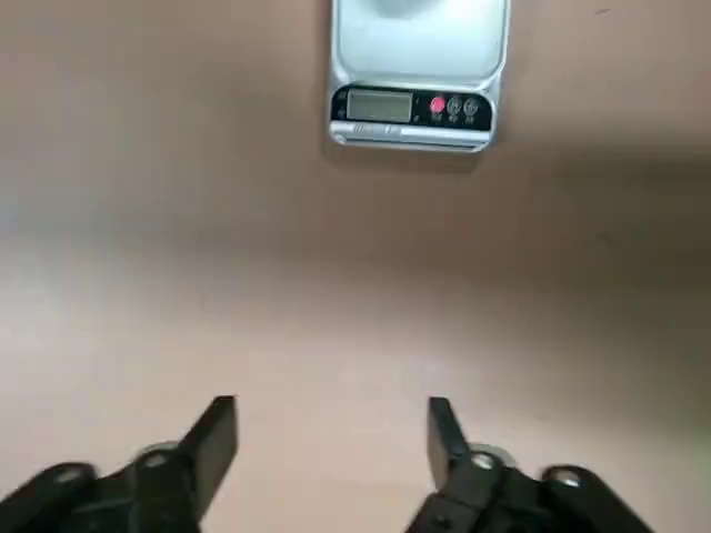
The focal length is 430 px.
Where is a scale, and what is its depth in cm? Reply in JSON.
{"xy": [418, 63], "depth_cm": 35.3}
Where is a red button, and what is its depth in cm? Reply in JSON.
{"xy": [438, 104], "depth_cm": 37.4}
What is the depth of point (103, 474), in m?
0.45
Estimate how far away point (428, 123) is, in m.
0.38
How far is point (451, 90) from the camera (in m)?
0.37
